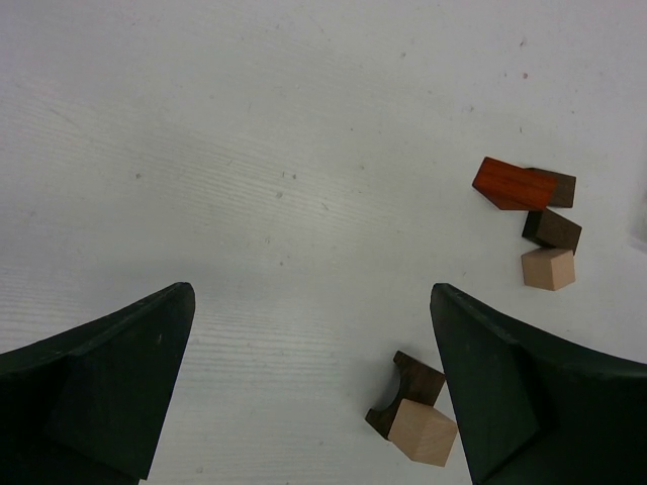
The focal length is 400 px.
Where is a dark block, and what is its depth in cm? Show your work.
Position in the image: (549, 229)
Edges: (547, 246), (557, 214)
Size in pixels = sqrt((557 - 547)^2 + (246 - 214)^2) = 34 px
True size ≈ 3.1 cm
Depth = focal length * true size / size in pixels = 400 * 3.1 / 34 = 36.5 cm
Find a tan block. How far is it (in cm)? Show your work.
Position in the image: (423, 431)
Edges: (394, 423), (452, 444)
Size in pixels = sqrt((452 - 394)^2 + (444 - 423)^2) = 62 px
True size ≈ 4.1 cm
Depth = focal length * true size / size in pixels = 400 * 4.1 / 62 = 26.5 cm
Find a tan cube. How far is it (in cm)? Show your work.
Position in the image: (549, 268)
Edges: (548, 249), (548, 289)
Size in pixels = 289 - 249 = 40 px
True size ≈ 3.6 cm
Depth = focal length * true size / size in pixels = 400 * 3.6 / 40 = 36.0 cm
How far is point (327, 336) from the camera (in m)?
0.28
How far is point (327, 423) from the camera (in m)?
0.29
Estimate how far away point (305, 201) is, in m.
0.27
